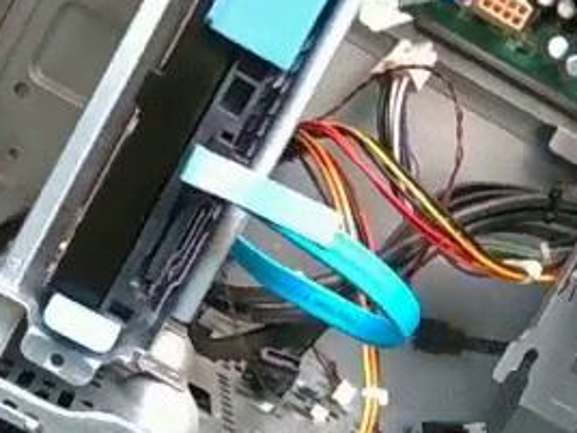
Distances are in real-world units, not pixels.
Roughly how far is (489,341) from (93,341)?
21.2 centimetres

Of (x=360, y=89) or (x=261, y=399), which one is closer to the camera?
(x=261, y=399)

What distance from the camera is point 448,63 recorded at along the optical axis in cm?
33.8

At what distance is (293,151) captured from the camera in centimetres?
31.0

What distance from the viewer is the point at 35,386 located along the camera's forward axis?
18.1cm

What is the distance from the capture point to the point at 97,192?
186mm

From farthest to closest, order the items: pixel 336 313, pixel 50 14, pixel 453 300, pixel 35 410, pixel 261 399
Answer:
pixel 453 300 > pixel 50 14 > pixel 261 399 > pixel 336 313 > pixel 35 410

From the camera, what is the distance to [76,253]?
18.7 centimetres

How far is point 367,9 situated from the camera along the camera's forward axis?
272 millimetres

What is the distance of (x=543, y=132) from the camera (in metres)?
0.346

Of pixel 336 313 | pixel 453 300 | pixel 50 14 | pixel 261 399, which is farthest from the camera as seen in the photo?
pixel 453 300

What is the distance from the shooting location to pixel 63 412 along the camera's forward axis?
6.91 inches

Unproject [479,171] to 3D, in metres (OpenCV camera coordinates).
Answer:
(0.075, -0.018, 0.347)

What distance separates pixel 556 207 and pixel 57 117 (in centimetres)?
18.7

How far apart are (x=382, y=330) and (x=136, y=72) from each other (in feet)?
0.304

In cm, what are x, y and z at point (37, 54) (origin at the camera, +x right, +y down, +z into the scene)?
(-9.8, -6.3, 32.3)

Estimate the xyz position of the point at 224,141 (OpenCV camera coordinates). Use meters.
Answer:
(-0.014, -0.017, 0.187)

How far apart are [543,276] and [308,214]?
5.76 inches

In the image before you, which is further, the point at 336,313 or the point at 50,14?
the point at 50,14

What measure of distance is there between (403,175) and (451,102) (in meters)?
0.075

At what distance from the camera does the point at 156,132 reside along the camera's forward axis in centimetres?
18.5

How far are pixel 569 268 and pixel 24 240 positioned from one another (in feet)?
0.621

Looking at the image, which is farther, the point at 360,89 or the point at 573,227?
the point at 360,89
